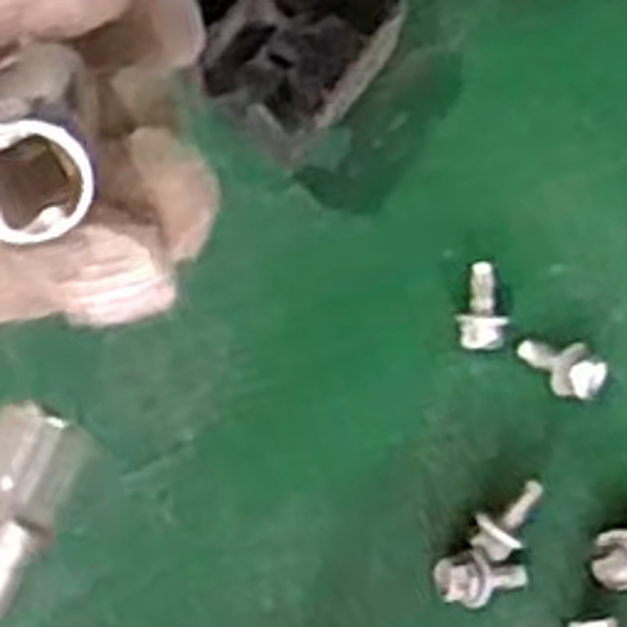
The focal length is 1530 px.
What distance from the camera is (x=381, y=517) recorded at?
1.583ft

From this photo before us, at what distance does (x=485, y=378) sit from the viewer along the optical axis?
498 mm

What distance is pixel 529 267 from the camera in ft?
1.68

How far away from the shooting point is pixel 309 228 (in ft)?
1.71

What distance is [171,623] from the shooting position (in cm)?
47.0

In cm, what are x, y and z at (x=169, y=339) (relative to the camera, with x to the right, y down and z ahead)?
(-4.8, 0.9, 50.8)

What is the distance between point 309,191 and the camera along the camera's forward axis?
52.7 cm

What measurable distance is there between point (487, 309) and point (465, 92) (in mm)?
88

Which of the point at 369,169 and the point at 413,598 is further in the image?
the point at 369,169

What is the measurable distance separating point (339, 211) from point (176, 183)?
10.62 inches

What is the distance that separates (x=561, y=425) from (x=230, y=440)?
0.10 metres

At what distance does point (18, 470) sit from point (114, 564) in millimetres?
259

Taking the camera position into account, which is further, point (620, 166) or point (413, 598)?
point (620, 166)

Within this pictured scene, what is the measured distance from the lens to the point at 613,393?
49.4cm

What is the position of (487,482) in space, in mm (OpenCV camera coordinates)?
(55, 53, 485)

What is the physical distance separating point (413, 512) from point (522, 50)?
0.17m

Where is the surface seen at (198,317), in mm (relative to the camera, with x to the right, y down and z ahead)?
(-38, 1, 512)

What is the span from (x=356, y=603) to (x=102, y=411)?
4.02 inches

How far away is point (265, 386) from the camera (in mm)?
501

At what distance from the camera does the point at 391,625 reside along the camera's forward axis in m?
0.47
